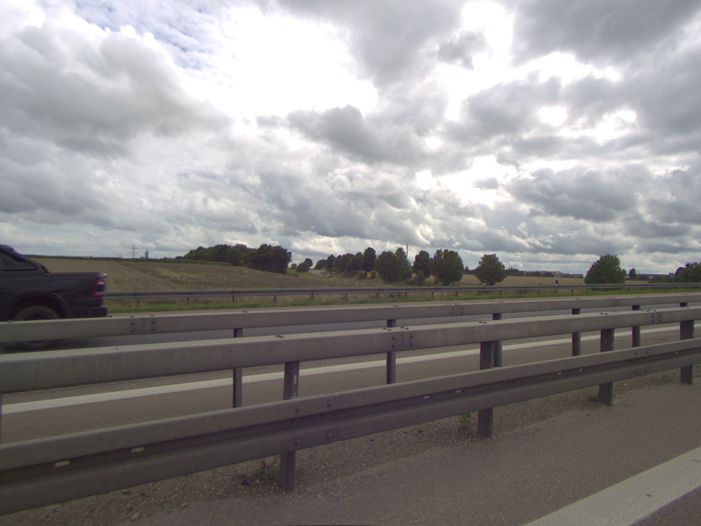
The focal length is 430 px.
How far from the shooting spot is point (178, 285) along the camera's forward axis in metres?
9.36

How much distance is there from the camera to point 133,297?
28.6ft

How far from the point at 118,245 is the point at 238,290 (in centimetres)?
1015

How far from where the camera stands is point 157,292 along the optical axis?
9.31 metres

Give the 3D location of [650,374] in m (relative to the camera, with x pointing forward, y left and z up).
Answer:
(6.17, -4.17, -1.50)

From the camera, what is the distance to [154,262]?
29.7 feet

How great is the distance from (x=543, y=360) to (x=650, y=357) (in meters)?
2.09

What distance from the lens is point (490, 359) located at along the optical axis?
21.8 feet

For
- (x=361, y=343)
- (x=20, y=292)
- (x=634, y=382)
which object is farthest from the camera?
(x=20, y=292)

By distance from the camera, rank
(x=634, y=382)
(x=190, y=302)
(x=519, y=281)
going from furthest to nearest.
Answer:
(x=519, y=281), (x=190, y=302), (x=634, y=382)

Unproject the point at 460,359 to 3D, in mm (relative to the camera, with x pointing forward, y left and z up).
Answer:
(7036, -1770, -1503)

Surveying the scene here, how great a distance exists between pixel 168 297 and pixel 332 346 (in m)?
7.49

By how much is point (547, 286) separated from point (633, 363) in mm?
29535

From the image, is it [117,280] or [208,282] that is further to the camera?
[208,282]

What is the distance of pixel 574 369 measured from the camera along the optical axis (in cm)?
424

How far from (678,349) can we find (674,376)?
86 centimetres

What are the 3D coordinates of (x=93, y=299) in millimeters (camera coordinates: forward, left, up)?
(8409, 5127, -695)

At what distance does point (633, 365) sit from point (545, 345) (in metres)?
3.78

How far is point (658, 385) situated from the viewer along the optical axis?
225 inches

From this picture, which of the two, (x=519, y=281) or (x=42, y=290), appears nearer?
(x=42, y=290)

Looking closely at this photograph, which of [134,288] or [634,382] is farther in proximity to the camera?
[134,288]

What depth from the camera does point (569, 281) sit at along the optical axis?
107 ft

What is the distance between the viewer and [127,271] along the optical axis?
8950 millimetres
